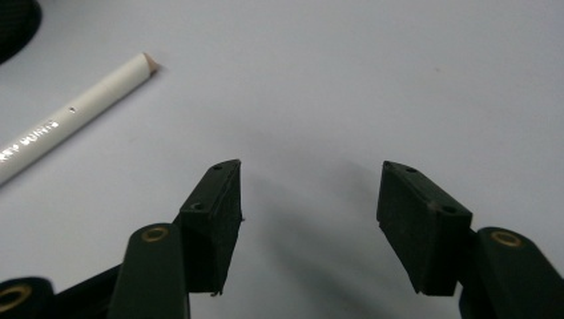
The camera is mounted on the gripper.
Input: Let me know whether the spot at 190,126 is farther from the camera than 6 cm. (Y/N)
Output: Y
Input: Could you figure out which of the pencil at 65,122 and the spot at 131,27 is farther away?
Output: the spot at 131,27
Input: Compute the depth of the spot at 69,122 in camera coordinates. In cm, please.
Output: 14.6 cm
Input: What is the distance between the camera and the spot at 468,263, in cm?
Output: 6.6 cm
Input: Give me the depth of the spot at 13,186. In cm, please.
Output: 14.1 cm
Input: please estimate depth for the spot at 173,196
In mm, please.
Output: 134 mm
